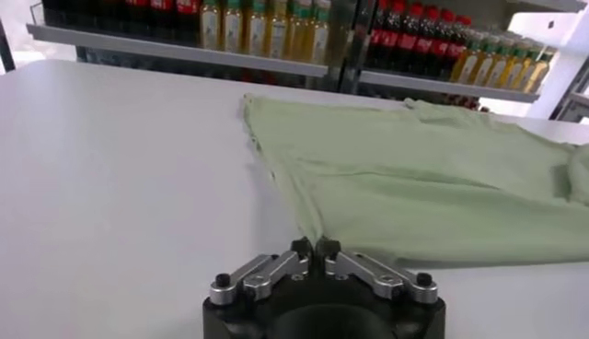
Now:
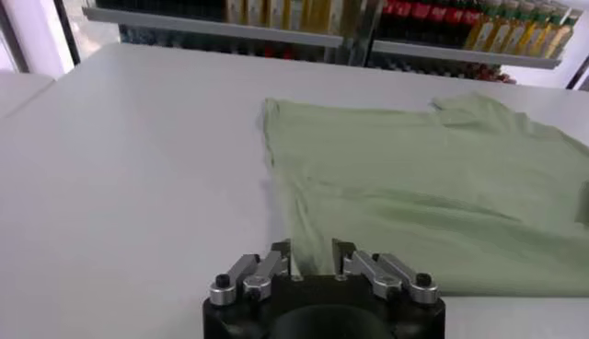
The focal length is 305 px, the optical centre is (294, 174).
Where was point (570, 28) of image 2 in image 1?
[546, 63]
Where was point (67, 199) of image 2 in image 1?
out of view
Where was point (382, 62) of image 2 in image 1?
[367, 92]
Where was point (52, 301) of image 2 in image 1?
out of view
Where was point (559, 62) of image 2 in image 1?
[537, 96]
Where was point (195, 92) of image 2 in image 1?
[157, 126]
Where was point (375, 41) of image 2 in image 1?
[363, 72]
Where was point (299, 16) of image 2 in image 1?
[281, 43]
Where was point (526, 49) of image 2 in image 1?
[508, 83]
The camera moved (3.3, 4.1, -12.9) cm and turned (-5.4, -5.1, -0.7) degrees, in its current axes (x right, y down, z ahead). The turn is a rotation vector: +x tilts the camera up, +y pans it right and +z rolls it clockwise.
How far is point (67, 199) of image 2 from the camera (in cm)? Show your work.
Same point in image 1: out of view, so can't triangulate
Depth ~ 28.8 cm
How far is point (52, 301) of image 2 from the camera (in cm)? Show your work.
Same point in image 1: out of view, so can't triangulate
Depth ~ 21.7 cm
